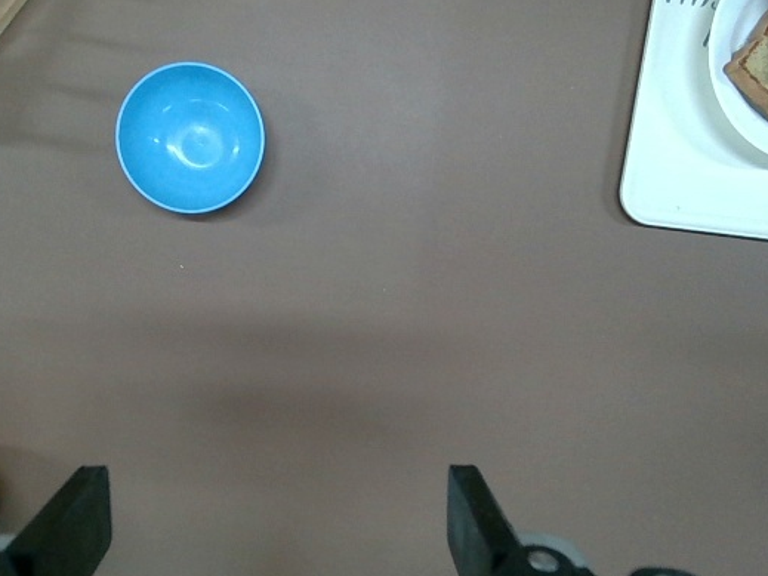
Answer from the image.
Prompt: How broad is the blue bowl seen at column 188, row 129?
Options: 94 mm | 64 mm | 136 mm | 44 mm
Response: 136 mm

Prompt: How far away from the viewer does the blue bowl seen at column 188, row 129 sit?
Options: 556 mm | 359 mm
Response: 556 mm

